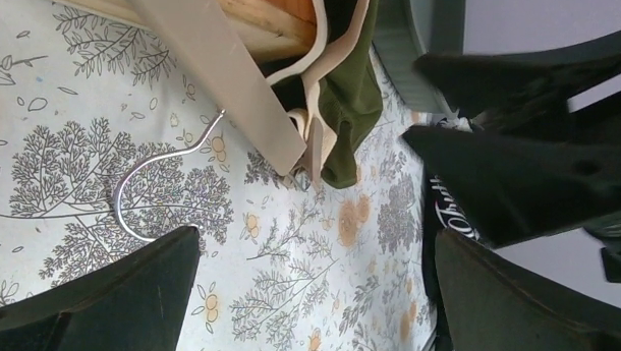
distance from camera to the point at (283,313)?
Along the camera's viewing axis, the point at (283,313) is 13.0 in out.
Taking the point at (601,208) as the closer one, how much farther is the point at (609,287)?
The camera's distance to the point at (609,287) is greater than its distance to the point at (601,208) by 20.5 in.
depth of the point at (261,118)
The depth at the point at (261,118) is 10.0 in.
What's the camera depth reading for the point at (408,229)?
The depth at the point at (408,229) is 23.6 in.
